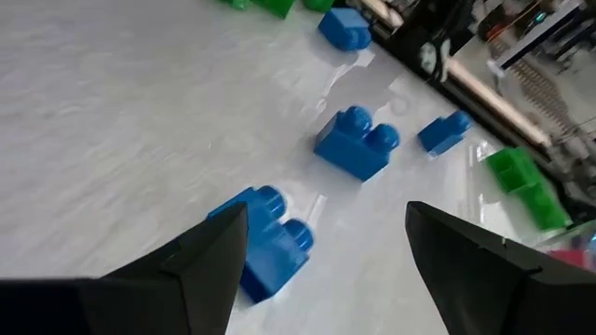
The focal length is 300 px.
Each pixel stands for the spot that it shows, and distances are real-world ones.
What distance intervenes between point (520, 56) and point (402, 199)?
4355 mm

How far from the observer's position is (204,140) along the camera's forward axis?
9.89 inches

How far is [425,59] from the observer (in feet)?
1.612

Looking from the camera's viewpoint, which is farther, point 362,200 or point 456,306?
point 362,200

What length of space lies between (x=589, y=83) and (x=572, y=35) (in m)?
0.717

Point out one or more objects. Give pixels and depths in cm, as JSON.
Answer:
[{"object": "tabletop", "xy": [122, 121], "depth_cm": 22.6}, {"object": "blue brick", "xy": [268, 244], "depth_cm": 19.5}]

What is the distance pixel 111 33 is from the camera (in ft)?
0.870

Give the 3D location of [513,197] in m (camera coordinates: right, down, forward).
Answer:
(0.326, 0.047, 0.448)

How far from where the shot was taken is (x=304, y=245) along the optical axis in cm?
21.4

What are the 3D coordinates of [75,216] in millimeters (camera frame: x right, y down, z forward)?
(-133, 30, 180)

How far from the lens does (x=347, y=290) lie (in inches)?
9.41

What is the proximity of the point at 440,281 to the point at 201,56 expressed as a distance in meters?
0.293

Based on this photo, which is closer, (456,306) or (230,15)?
(456,306)

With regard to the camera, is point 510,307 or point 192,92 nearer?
point 510,307

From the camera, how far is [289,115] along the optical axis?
0.315m

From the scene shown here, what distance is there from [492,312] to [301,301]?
0.169m

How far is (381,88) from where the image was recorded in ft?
1.421

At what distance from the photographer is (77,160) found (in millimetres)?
197
